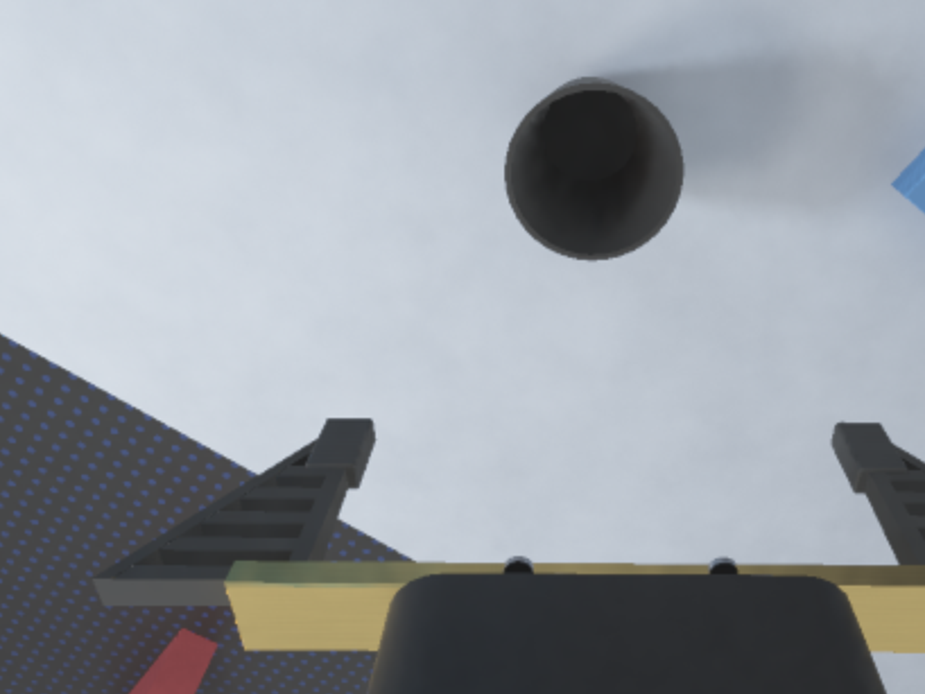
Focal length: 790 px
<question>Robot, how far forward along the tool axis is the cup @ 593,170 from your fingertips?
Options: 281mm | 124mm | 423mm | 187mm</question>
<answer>281mm</answer>
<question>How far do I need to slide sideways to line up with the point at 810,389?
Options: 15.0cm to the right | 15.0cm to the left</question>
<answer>15.0cm to the right</answer>
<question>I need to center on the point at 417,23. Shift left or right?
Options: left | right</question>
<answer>left</answer>
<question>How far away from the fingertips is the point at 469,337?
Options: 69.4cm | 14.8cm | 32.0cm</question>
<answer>32.0cm</answer>
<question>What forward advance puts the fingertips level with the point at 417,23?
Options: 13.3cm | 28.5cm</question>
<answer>28.5cm</answer>
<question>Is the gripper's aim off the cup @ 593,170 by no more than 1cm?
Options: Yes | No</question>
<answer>No</answer>
